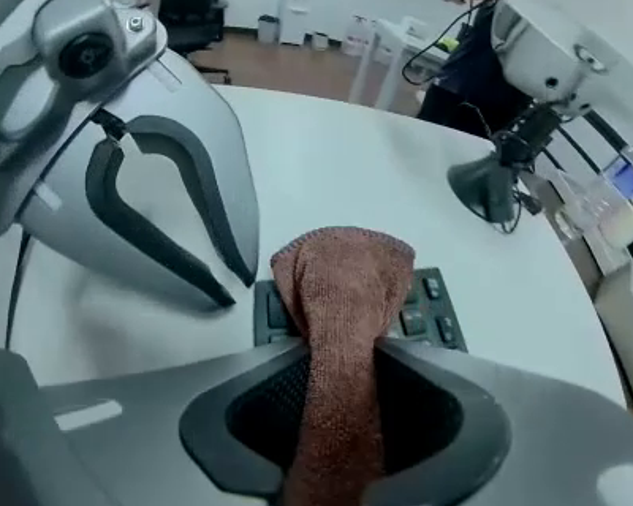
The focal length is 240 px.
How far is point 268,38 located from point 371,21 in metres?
1.368

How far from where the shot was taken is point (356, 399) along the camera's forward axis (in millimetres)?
90

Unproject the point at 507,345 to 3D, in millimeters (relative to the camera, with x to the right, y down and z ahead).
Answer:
(157, 83, 162)

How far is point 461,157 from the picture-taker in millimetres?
295

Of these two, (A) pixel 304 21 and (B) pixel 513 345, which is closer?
(B) pixel 513 345

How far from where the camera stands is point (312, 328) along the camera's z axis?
0.105 meters

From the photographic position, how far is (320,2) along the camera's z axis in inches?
79.78

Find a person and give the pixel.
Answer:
(470, 64)

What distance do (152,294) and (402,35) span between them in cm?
138.8

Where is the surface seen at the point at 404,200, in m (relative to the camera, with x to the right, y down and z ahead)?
(0.086, -0.052, 0.221)

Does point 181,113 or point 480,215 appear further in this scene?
point 480,215

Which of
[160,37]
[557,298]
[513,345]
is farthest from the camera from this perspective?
[557,298]

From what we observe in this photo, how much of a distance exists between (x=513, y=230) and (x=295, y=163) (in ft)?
0.880

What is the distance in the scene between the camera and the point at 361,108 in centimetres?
30.0

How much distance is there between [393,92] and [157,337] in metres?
1.293

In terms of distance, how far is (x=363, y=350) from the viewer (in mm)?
100

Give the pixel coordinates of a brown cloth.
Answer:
[341, 298]

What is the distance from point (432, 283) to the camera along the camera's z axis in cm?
15.0

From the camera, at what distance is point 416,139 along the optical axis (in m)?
0.289
